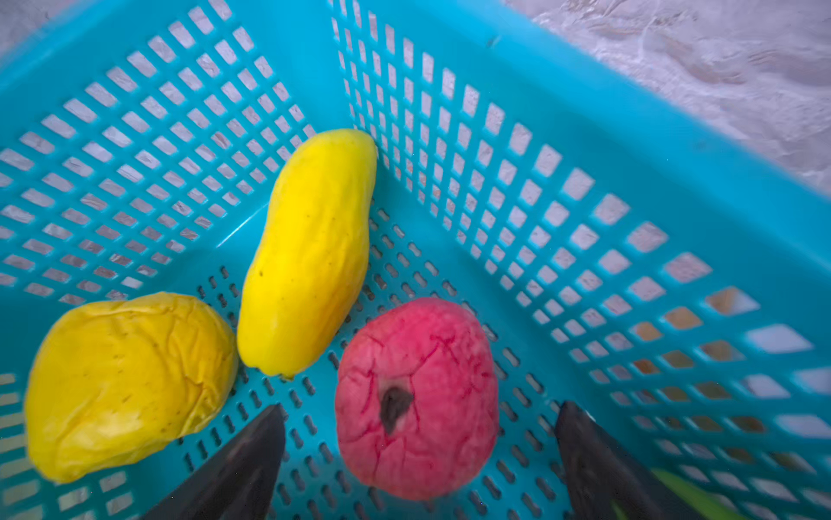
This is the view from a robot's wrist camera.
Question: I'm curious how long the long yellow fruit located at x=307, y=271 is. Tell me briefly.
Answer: close to 11.8 cm

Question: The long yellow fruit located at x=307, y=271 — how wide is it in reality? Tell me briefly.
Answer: Something like 4.8 cm.

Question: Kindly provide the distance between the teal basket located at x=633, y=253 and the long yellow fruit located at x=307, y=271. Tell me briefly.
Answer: It comes to 11.5 cm.

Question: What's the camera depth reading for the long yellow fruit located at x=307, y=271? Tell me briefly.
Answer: Depth: 12.3 cm.

